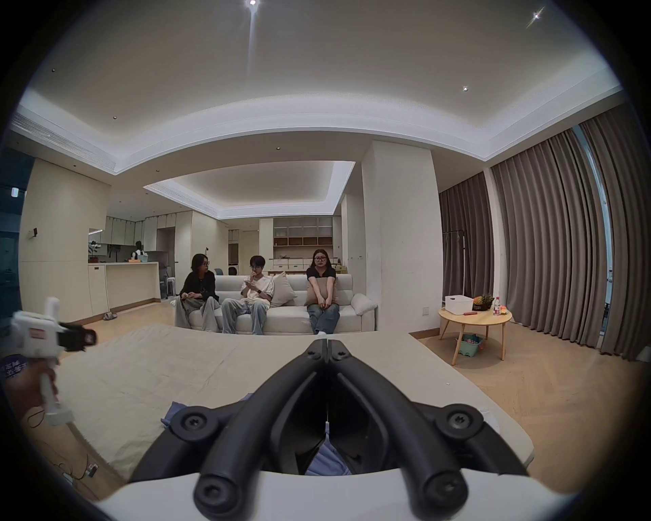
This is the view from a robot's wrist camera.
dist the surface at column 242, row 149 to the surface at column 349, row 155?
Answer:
1.40 m.
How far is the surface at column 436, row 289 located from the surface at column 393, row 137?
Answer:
1.84 m.
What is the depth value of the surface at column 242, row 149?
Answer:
2.03 m.
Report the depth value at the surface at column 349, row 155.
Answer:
2.35 m.
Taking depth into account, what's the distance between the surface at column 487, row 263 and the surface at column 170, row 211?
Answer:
7.28 m.
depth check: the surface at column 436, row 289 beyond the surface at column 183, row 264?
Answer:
No.
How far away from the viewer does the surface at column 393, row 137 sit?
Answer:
1.87 m.
